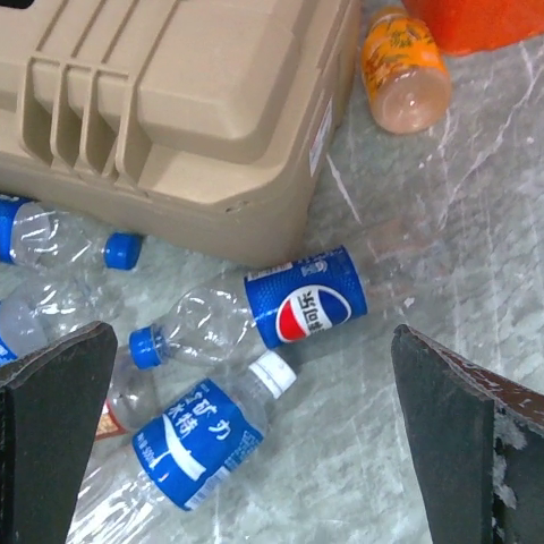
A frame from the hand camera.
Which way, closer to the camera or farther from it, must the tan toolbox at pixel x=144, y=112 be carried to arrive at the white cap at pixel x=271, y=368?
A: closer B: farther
B
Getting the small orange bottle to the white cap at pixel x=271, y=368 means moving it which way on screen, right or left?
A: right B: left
B
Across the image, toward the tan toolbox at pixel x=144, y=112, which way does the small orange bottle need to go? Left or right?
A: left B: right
A
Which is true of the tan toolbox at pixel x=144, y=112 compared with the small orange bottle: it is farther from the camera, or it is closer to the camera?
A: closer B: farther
A
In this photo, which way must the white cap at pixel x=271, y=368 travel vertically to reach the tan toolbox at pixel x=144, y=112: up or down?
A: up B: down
A
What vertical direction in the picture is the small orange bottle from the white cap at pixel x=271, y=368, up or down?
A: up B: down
A
